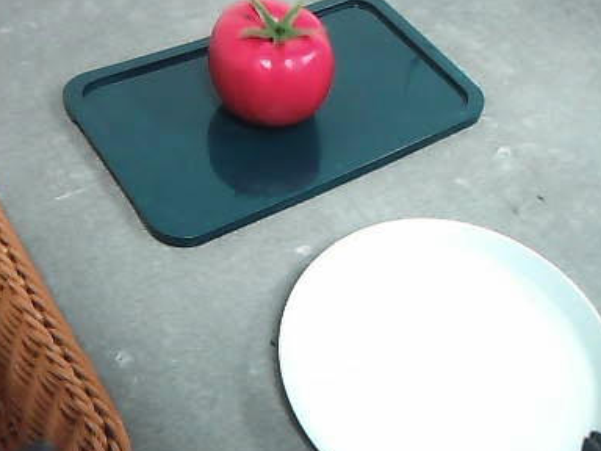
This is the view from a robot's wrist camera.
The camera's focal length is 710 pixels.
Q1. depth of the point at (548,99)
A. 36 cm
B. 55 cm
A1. B. 55 cm

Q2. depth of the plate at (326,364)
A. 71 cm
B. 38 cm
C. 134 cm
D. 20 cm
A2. B. 38 cm

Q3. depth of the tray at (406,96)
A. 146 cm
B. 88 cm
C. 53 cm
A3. C. 53 cm

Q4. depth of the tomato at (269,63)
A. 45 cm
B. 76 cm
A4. A. 45 cm

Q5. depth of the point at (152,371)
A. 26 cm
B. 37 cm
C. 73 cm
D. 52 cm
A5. B. 37 cm

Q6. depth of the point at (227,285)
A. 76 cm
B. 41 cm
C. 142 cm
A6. B. 41 cm

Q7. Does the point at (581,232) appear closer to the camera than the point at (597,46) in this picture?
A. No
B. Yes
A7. B. Yes

